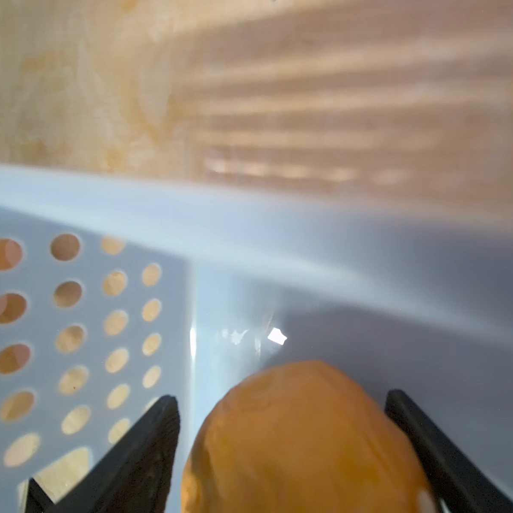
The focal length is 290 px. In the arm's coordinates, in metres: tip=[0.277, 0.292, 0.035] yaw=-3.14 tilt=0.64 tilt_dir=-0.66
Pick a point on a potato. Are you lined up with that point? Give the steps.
Potato: at (304, 443)
Going straight down, the gripper lands at: (283, 410)
Offset right in the image ≈ 0.018 m
Offset up in the image ≈ 0.010 m, after correcting for the viewing angle (in raw pixels, the point is below the landing spot)
Image right, in the arm's axes = (cos(yaw), sin(yaw)) = (cos(-3.14), sin(-3.14)) = (-1.000, -0.002)
Image up, in the arm's axes = (-sin(yaw), cos(yaw)) = (0.002, -1.000)
Move = offset right * image right + offset up * image up = 0.018 * (-1.000, -0.002) + 0.010 * (0.002, -1.000) = (-0.018, -0.010) m
Target = tip + move = (0.277, 0.292) + (-0.018, -0.010) = (0.259, 0.282) m
Length of the move = sqrt((-0.018)^2 + (-0.010)^2) = 0.021 m
Lined up (within 0.02 m)? 0.021 >= 0.02, so no
